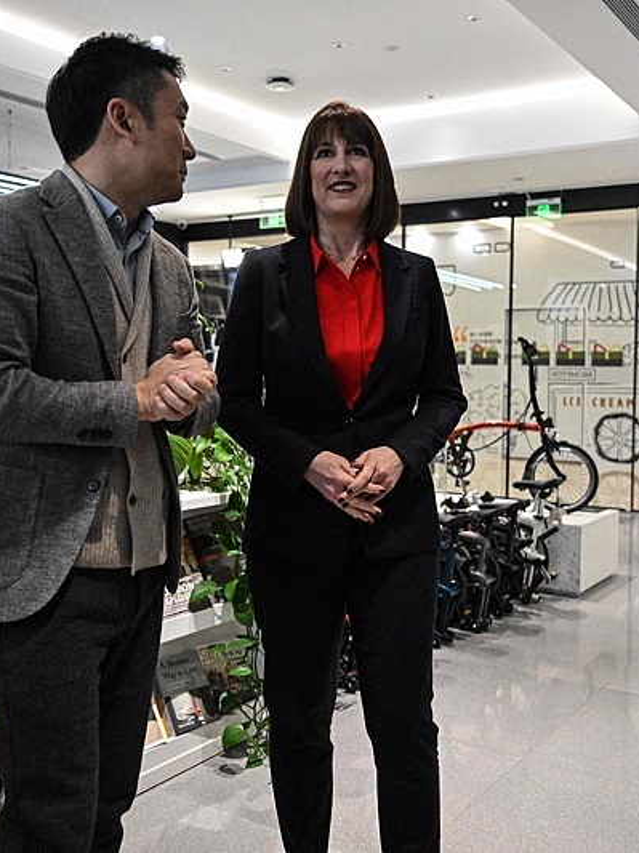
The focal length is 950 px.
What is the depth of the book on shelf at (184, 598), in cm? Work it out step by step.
Opposite edges: (200, 573), (165, 618)
Real size ~ 18.3 cm
Size in the image = sqrt((200 - 165)**2 + (618 - 573)**2) = 57 px
Depth = focal length * real size / size in the image = 950 * 18.3 / 57 = 305.0 cm
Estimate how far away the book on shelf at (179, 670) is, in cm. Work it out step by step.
Opposite edges: (157, 682), (204, 667)
Real size ~ 16.2 cm
Size in the image = sqrt((204 - 157)**2 + (682 - 667)**2) = 49 px
Depth = focal length * real size / size in the image = 950 * 16.2 / 49 = 314.1 cm
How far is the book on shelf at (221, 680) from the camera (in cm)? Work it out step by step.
Opposite edges: (222, 643), (222, 716)
Real size ~ 24.7 cm
Size in the image = 716 - 643 = 73 px
Depth = focal length * real size / size in the image = 950 * 24.7 / 73 = 321.4 cm
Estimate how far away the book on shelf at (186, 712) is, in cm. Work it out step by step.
Opposite edges: (172, 734), (217, 714)
Real size ~ 15.5 cm
Size in the image = sqrt((217 - 172)**2 + (734 - 714)**2) = 49 px
Depth = focal length * real size / size in the image = 950 * 15.5 / 49 = 300.5 cm
